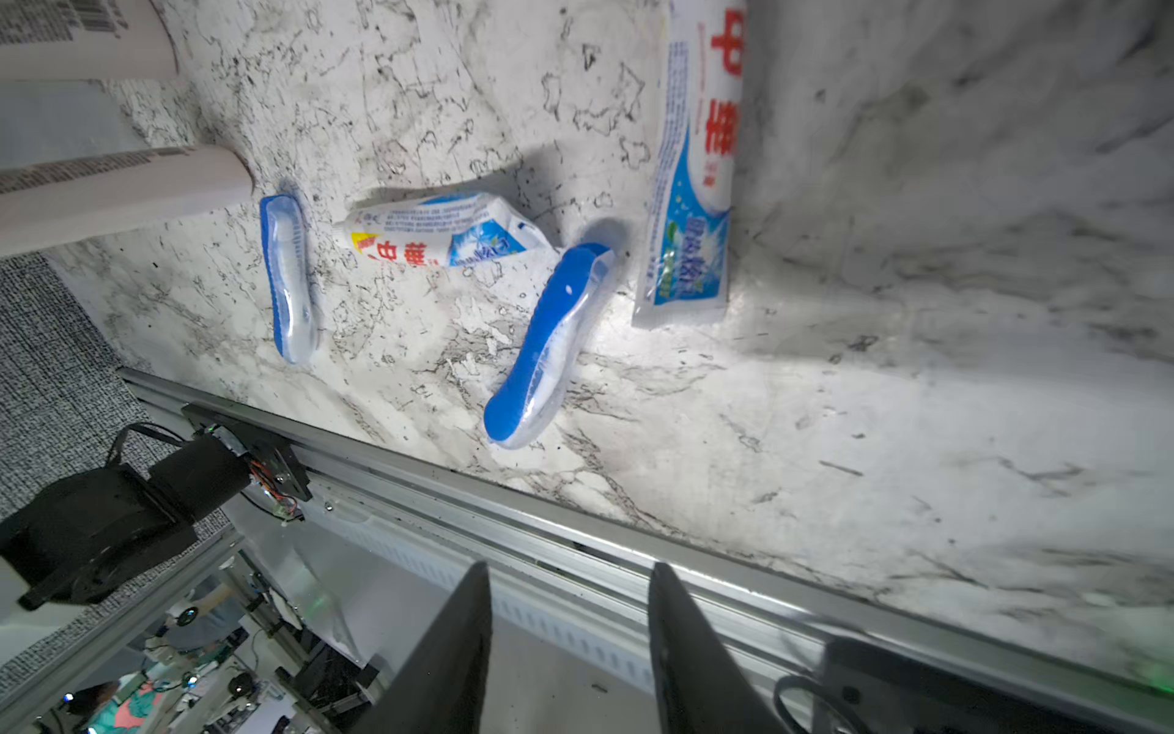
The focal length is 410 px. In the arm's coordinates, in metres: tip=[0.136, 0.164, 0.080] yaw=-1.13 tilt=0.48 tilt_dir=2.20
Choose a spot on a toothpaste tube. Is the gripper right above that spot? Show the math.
Toothpaste tube: pixel (682, 279)
Where the gripper would land: (668, 402)
Offset right in the image: about 0.002 m
Offset up in the image: about 0.051 m
Image right, in the arm's axes = (cos(yaw), sin(yaw)) = (cos(-1.13), sin(-1.13)) = (0.427, -0.904)
Image up, in the arm's axes = (-sin(yaw), cos(yaw)) = (0.904, 0.427)
Move = offset right * image right + offset up * image up = 0.002 * (0.427, -0.904) + 0.051 * (0.904, 0.427) = (0.047, 0.020) m
Target = tip + move = (0.136, 0.164) + (0.047, 0.020) = (0.183, 0.184) m
Distance to move = sqrt(0.047^2 + 0.020^2) = 0.051 m
Lined up (within 0.02 m)? 0.051 >= 0.02, so no
